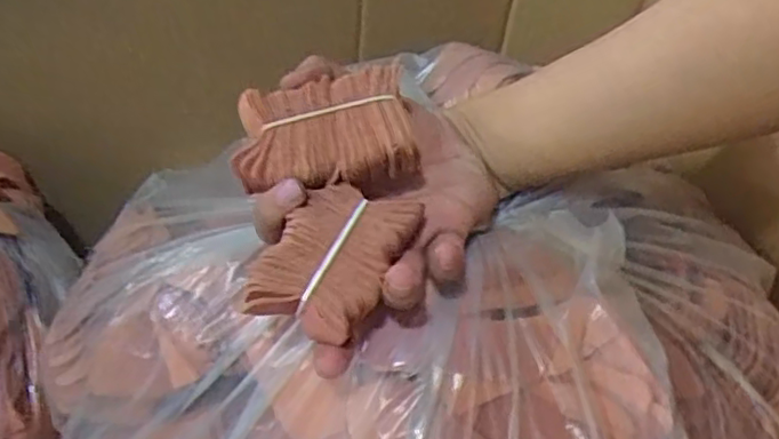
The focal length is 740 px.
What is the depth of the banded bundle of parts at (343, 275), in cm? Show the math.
Endpoints: (397, 199), (319, 342)
Real size ~ 7.3 cm
Size in pixels = sqrt((397 - 319)**2 + (342 - 199)**2) = 163 px
Distance = focal length * real size / size in pixels = 740 * 7.3 / 163 = 33.1 cm
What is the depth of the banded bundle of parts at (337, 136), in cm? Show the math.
Endpoints: (231, 161), (412, 127)
Real size ~ 9.0 cm
Size in pixels = sqrt((412 - 231)**2 + (161 - 127)**2) = 184 px
Distance = focal length * real size / size in pixels = 740 * 9.0 / 184 = 36.2 cm
